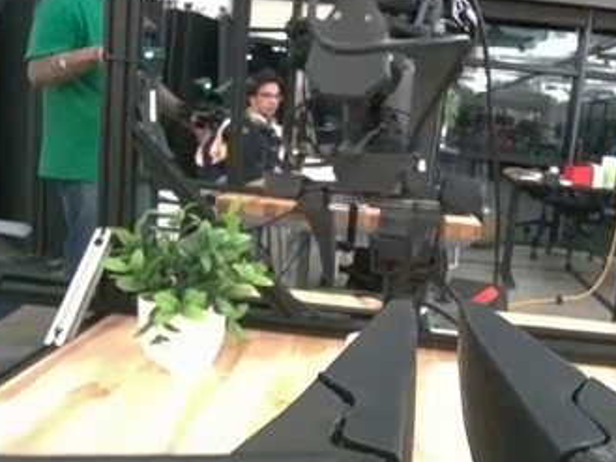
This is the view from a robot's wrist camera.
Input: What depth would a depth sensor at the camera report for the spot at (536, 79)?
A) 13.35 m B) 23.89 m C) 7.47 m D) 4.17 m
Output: D
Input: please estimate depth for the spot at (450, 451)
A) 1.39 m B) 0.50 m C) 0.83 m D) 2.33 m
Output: B
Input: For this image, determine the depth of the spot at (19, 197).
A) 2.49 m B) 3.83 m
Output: B
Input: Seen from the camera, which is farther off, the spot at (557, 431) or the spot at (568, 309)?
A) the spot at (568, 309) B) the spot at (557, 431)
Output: A
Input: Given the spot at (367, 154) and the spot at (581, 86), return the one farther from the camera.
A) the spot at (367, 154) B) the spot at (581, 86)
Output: B
